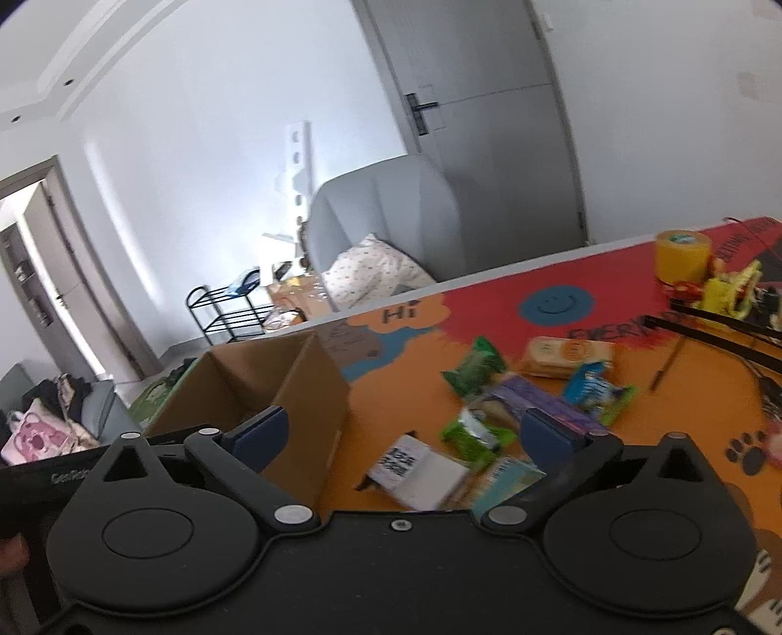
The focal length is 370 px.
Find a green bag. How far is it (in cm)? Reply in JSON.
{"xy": [477, 367], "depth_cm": 33.1}
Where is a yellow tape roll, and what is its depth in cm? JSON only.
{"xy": [682, 257], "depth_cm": 33.8}
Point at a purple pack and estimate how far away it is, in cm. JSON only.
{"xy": [533, 398], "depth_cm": 27.9}
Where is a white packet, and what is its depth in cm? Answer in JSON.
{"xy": [421, 472], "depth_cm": 26.1}
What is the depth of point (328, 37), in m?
1.439
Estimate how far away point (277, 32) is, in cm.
141.9
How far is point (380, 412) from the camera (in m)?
0.369
